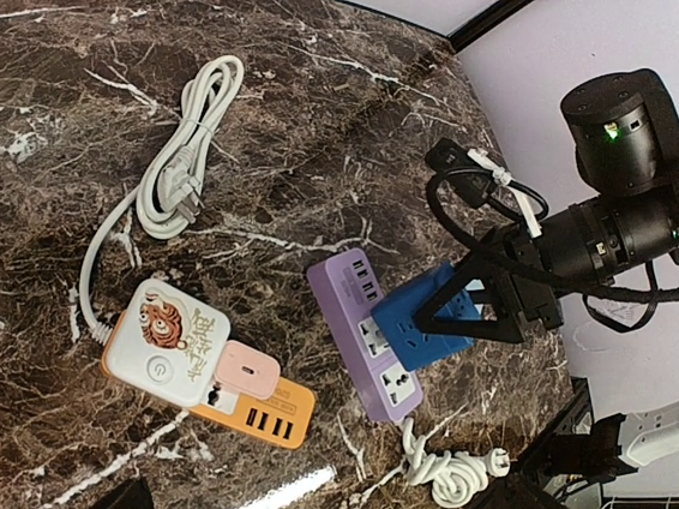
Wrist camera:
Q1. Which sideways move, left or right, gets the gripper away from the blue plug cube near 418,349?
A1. left

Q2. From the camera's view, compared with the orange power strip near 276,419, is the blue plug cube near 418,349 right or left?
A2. right

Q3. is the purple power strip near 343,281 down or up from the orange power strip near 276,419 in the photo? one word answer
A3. up

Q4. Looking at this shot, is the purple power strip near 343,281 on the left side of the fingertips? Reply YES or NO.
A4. NO

